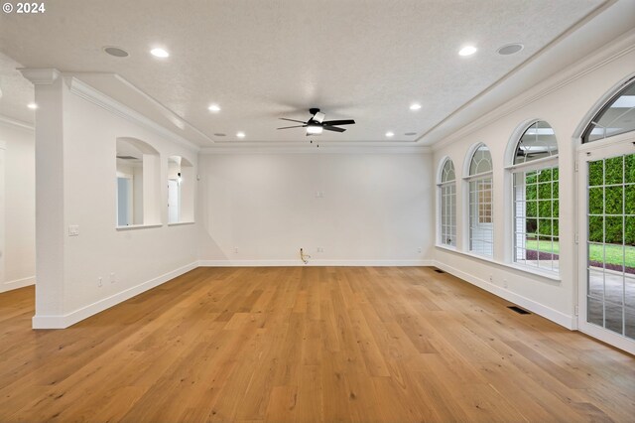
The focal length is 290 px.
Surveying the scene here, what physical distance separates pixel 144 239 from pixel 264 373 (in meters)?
3.65

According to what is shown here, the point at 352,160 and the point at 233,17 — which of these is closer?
the point at 233,17

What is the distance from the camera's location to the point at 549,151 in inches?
149

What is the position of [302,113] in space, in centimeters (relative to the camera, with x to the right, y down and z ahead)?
(-25, -158, 476)

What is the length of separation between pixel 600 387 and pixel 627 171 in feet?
6.42

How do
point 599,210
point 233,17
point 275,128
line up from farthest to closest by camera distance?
point 275,128 → point 599,210 → point 233,17

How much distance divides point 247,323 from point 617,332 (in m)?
3.85

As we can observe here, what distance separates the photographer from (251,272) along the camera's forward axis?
6.46 meters

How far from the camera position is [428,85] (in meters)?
3.76

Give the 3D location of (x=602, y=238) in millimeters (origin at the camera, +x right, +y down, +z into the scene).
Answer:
(2919, 279, 3018)

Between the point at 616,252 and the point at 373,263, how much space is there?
4.59 metres

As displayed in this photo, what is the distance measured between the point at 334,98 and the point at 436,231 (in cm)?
439

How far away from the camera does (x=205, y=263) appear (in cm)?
712

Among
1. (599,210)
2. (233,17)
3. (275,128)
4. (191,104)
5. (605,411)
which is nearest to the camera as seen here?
(605,411)

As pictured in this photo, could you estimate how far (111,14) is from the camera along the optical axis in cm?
237

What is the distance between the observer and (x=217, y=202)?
7148 mm

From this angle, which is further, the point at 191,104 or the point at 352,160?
the point at 352,160

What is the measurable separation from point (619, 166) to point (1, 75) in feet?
22.2

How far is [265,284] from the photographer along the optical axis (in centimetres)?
538

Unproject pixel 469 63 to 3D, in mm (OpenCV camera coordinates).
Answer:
(1645, -1602, 3186)

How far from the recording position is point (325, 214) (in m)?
7.18

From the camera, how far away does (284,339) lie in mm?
3041

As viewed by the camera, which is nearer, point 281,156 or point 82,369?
point 82,369
